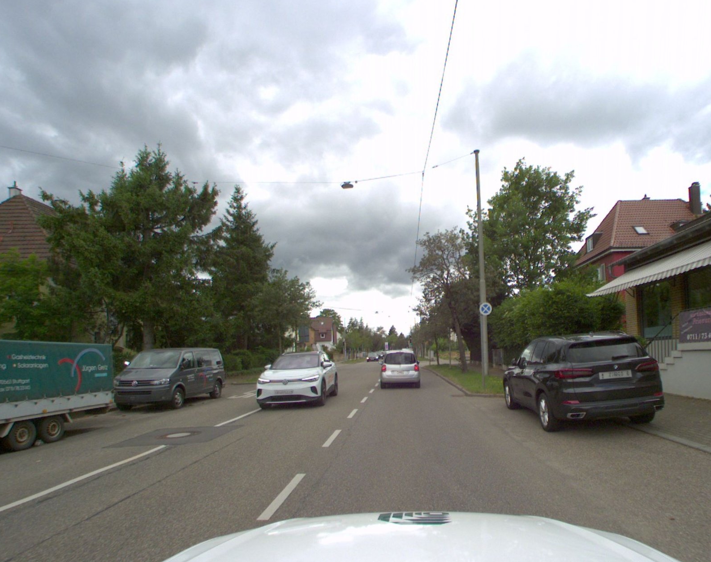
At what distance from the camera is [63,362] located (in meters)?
9.72

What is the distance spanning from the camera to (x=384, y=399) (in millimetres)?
13516

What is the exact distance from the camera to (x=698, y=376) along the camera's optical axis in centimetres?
938

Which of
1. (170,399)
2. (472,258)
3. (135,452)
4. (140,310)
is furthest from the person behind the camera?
(472,258)

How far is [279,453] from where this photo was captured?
6.77 m

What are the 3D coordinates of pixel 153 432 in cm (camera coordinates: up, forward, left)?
(-338, 993, 445)

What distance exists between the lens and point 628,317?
15391mm

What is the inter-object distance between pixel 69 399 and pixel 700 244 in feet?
52.9

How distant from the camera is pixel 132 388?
1368cm

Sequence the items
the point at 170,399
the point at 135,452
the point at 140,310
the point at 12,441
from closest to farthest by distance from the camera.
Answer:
the point at 135,452 → the point at 12,441 → the point at 170,399 → the point at 140,310

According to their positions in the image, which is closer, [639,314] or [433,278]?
[639,314]

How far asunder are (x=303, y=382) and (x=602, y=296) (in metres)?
11.1

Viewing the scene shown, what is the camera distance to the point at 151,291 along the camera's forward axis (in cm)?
2317

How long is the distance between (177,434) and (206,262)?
19.0m

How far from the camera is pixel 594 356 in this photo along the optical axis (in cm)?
678

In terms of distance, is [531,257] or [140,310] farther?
[531,257]

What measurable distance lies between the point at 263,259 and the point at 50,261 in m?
16.6

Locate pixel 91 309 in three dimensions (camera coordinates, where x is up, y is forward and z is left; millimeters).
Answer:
(-1667, 25166, 13867)

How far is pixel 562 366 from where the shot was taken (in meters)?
6.96

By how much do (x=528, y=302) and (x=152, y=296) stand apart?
1949 centimetres

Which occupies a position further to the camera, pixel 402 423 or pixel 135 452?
pixel 402 423

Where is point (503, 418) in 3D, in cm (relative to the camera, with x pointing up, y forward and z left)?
(-300, 902, -332)

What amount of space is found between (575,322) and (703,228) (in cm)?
570
